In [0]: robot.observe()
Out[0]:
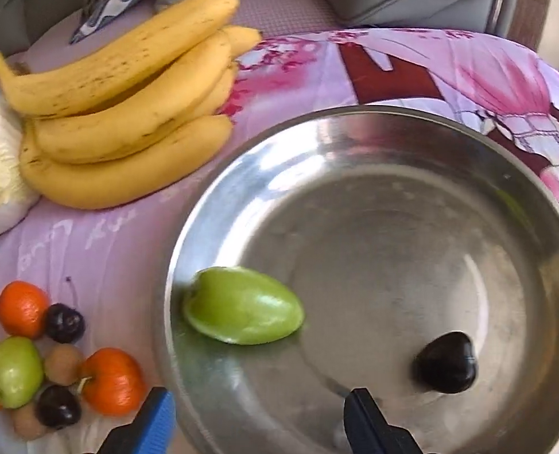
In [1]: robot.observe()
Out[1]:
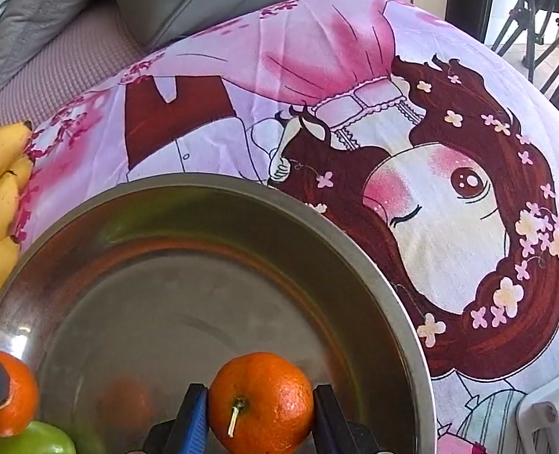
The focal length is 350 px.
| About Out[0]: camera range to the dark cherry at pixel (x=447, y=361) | 13.6 centimetres. |
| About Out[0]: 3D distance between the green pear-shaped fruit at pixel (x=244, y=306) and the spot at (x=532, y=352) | 15.4 centimetres. |
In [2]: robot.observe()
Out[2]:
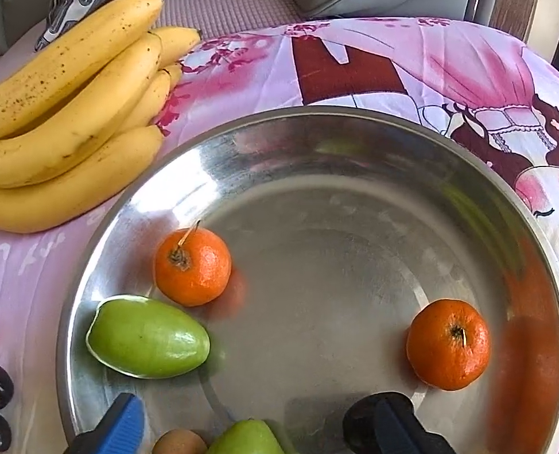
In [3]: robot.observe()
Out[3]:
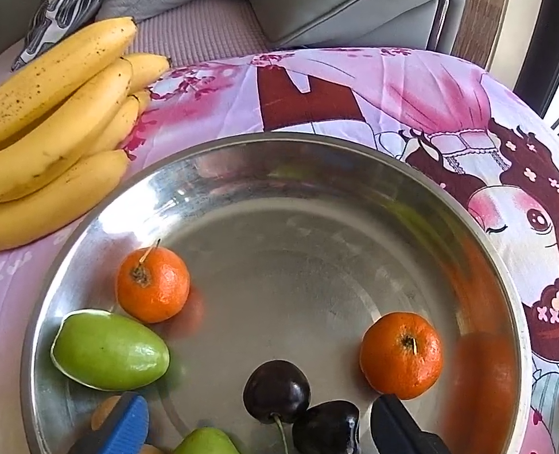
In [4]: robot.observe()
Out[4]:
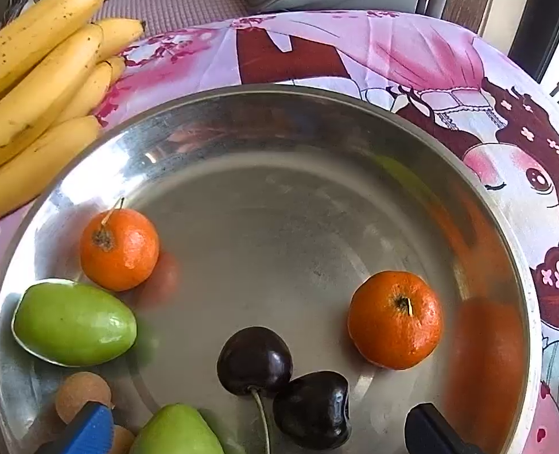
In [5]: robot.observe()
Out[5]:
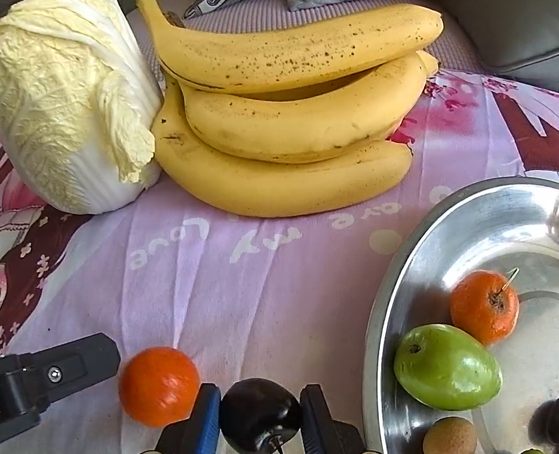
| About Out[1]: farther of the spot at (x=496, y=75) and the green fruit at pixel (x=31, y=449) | The spot at (x=496, y=75). |
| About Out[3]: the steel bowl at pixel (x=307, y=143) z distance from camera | 19.1 centimetres. |
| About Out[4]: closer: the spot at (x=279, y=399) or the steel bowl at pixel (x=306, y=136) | The spot at (x=279, y=399). |
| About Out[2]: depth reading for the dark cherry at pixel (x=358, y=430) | 11.3 centimetres. |
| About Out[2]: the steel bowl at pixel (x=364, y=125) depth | 17.6 centimetres. |
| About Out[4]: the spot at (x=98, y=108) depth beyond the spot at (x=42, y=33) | 8.0 centimetres. |
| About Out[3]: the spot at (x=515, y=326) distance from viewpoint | 12.5 centimetres. |
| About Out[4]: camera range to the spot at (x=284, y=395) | 11.1 centimetres. |
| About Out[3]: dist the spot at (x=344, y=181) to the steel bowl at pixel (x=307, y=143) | 2.8 centimetres. |
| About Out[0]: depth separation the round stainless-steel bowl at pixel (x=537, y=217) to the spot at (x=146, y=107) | 4.4 centimetres. |
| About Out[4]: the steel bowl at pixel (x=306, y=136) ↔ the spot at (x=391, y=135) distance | 4.3 centimetres. |
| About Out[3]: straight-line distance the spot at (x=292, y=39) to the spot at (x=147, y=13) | 22.7 centimetres. |
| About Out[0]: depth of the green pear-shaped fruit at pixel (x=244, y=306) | 15.3 centimetres. |
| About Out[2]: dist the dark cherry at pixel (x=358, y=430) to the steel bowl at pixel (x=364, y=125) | 14.3 centimetres. |
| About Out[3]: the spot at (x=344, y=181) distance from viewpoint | 19.2 centimetres. |
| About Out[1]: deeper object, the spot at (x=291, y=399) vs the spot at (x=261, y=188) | The spot at (x=261, y=188). |
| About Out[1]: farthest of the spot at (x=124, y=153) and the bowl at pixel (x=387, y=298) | The spot at (x=124, y=153). |
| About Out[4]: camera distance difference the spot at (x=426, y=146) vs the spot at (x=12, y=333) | 3.6 centimetres. |
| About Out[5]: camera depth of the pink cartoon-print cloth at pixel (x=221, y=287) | 19.1 centimetres. |
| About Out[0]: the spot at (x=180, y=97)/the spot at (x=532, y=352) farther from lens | The spot at (x=180, y=97). |
